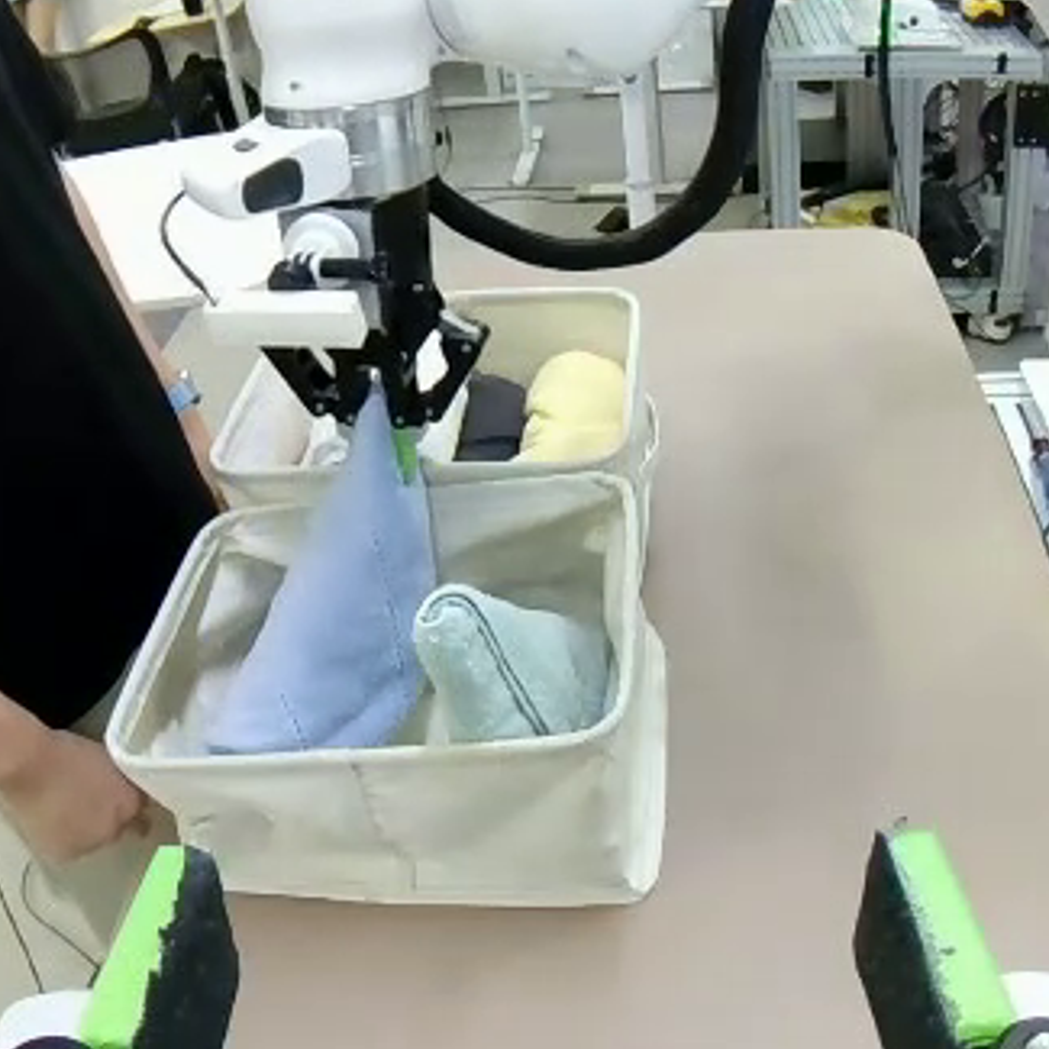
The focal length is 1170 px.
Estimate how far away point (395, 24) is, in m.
0.513
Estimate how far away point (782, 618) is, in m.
0.772
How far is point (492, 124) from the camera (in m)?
4.023
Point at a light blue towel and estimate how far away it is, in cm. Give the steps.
Pixel: (514, 669)
Opposite edges: (511, 605), (511, 737)
Span in the image = 737 − 605 = 132 px
True span ≈ 6.5 cm
Distance = focal length × true span ÷ span in the image = 1170 × 6.5 ÷ 132 = 57.6 cm
